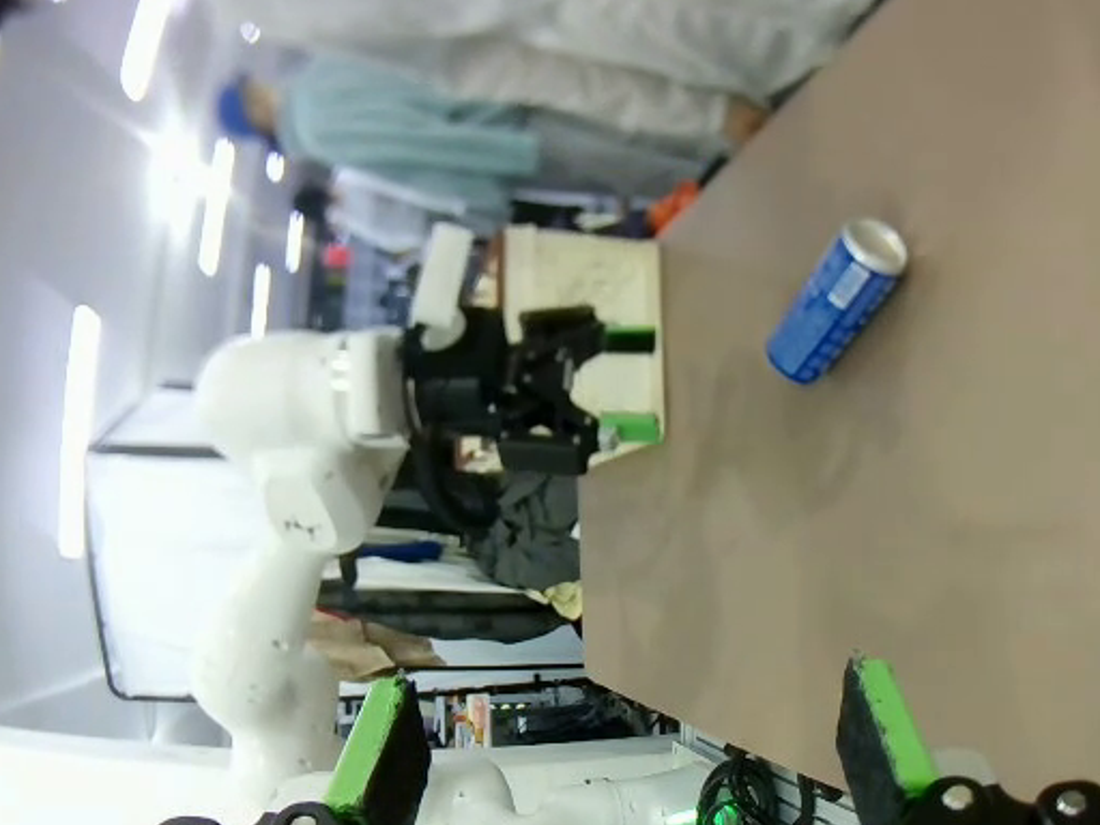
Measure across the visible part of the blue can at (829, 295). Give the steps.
Real size ~ 4.8 cm
Edge pixels: (809, 282), (866, 320)
Size in the image = sqrt((866 - 809)**2 + (320 - 282)**2) = 69 px
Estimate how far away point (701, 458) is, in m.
0.82
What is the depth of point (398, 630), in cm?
182.4
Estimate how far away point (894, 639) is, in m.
0.51
